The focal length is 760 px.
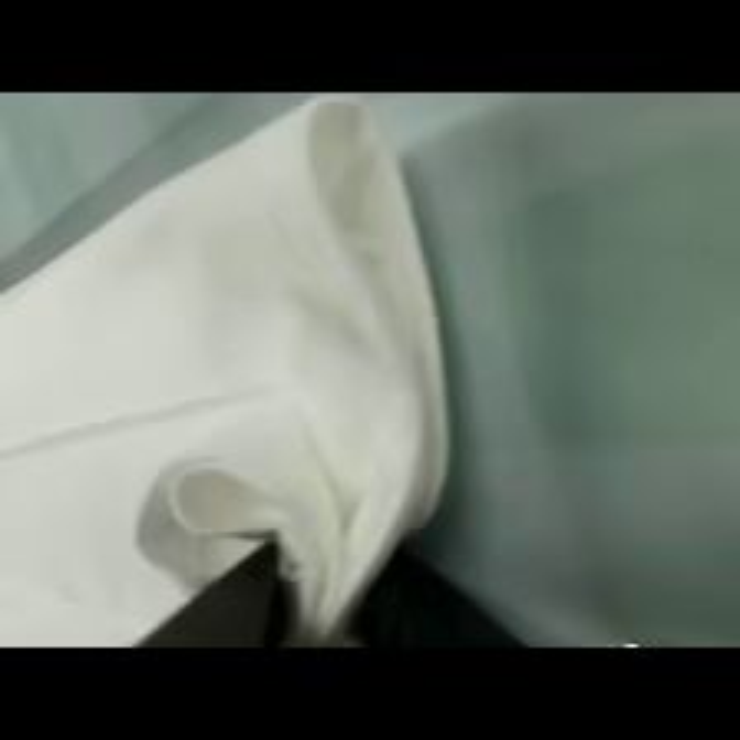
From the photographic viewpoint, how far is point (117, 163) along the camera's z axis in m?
0.231

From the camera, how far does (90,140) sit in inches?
9.20

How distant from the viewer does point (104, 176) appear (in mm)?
239
